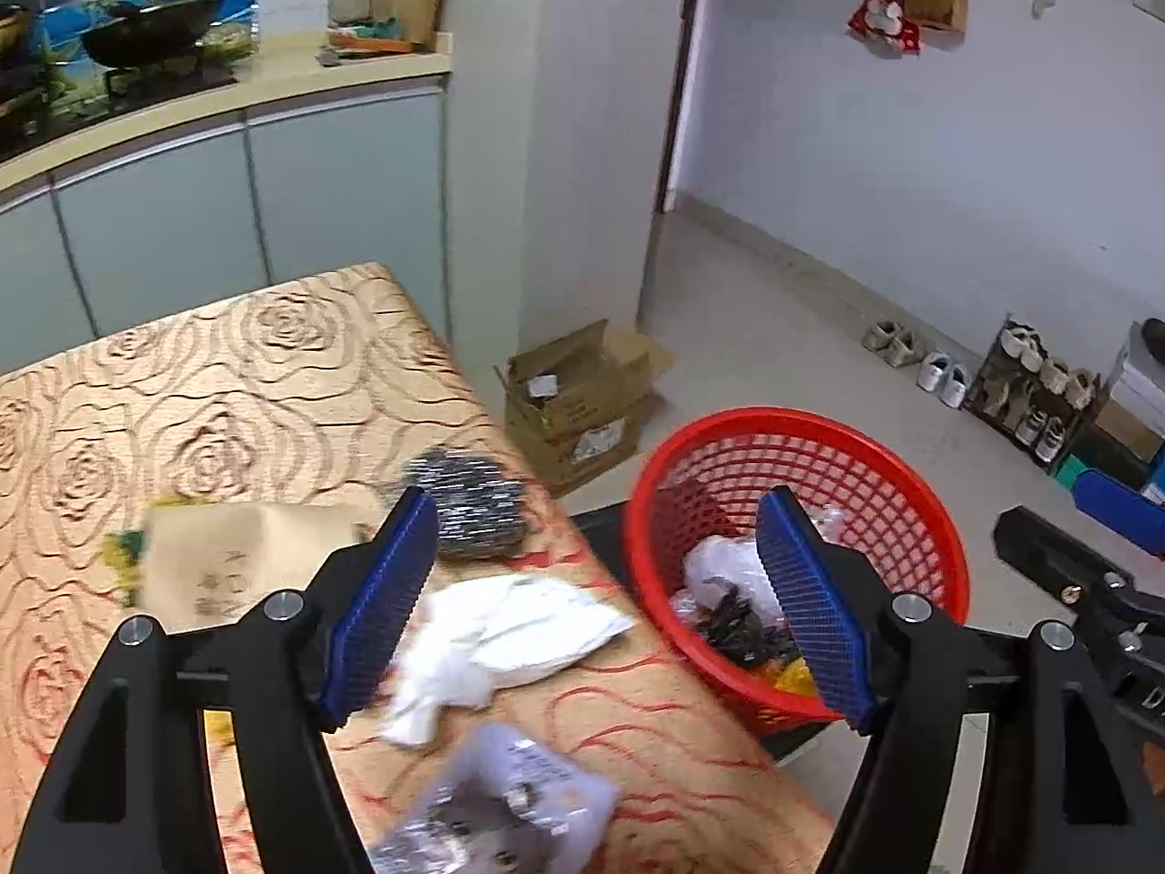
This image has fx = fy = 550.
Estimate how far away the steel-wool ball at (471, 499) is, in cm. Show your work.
True size: about 5.5 cm
Edge pixels: (445, 445), (500, 559)
Apparent size = sqrt((500 - 445)^2 + (559 - 445)^2) = 127 px
Distance from the camera = focal length * true size / apparent size = 550 * 5.5 / 127 = 23.8 cm
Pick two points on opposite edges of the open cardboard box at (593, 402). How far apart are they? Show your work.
True size: about 30.2 cm
Edge pixels: (554, 339), (627, 457)
Apparent size = sqrt((627 - 554)^2 + (457 - 339)^2) = 139 px
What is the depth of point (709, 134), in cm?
218.6
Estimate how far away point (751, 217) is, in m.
2.190
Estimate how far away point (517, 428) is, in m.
1.076
